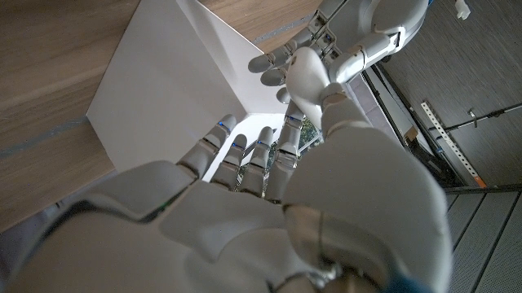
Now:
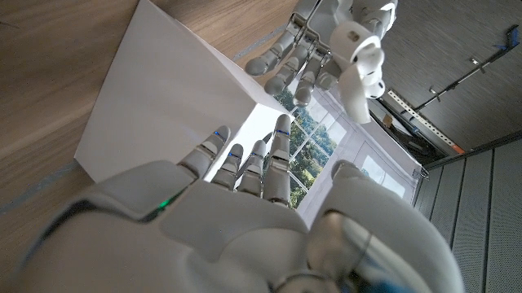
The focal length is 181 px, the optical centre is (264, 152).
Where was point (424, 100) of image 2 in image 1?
[459, 121]
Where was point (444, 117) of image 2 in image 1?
[475, 145]
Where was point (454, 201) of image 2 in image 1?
[458, 233]
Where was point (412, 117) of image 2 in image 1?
[439, 136]
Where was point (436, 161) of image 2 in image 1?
[453, 188]
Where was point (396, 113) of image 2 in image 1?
[424, 128]
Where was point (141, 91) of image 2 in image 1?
[148, 67]
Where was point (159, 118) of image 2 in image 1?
[160, 98]
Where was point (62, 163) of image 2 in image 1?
[75, 116]
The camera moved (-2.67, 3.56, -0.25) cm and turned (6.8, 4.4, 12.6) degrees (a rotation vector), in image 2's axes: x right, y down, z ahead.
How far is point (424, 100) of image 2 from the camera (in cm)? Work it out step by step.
In image 1: (459, 121)
Lens distortion: small
Corrected for the turn = (459, 121) rotated by (-6.8, -4.4, -12.6) degrees = (419, 108)
Disparity in y = 108 - 100 = 8 px, too small to triangulate
Depth by eye ~ 97.1 cm
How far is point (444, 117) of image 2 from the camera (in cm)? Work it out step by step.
In image 1: (475, 145)
Lens distortion: small
Corrected for the turn = (475, 145) rotated by (-6.8, -4.4, -12.6) degrees = (439, 126)
Disparity in y = 126 - 117 = 9 px, too small to triangulate
Depth by eye ~ 96.9 cm
